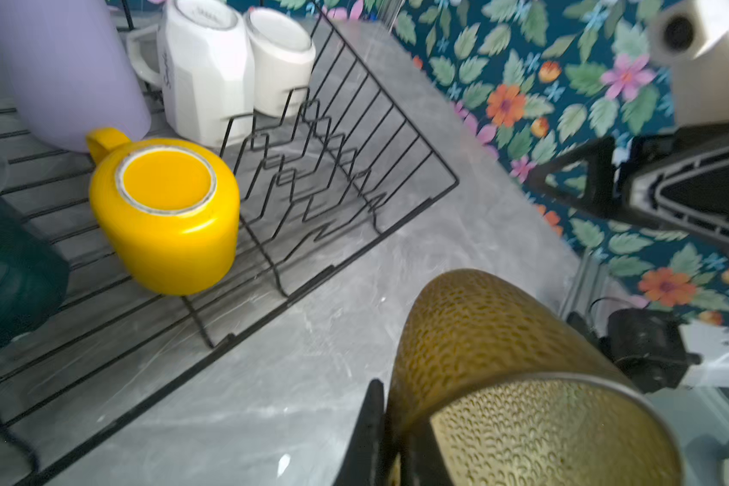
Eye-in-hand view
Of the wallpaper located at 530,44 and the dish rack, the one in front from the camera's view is the dish rack.
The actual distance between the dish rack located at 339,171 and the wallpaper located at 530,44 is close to 47.0 cm.
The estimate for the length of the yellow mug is 11.1 cm.
